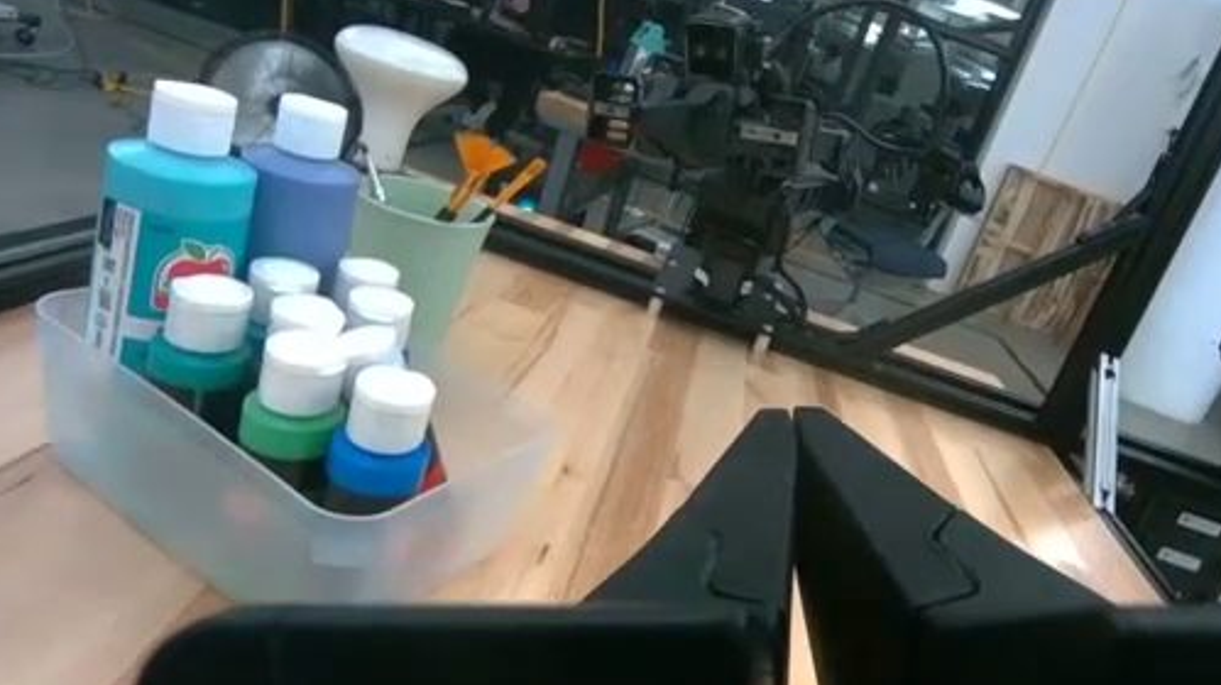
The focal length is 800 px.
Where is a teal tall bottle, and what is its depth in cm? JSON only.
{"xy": [177, 187], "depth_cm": 29.3}
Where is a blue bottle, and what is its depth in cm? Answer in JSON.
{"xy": [309, 184], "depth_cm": 33.8}
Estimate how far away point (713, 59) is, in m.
0.604
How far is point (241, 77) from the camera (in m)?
2.914
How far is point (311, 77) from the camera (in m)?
3.040
